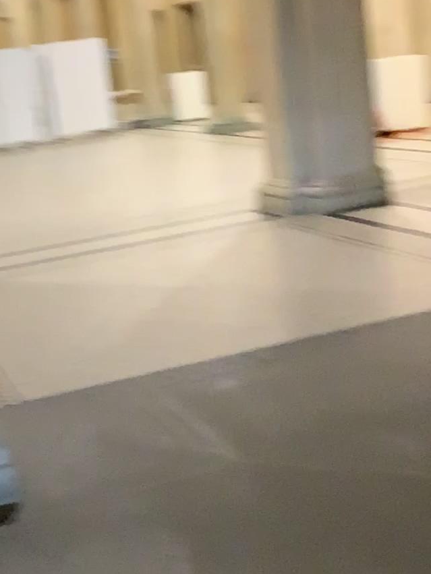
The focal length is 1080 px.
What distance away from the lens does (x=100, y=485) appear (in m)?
3.99

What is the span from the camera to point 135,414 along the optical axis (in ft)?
15.4

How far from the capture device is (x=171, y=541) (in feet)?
11.4

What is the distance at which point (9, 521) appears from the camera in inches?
148

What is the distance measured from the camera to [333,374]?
4902 millimetres

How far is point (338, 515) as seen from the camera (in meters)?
3.52
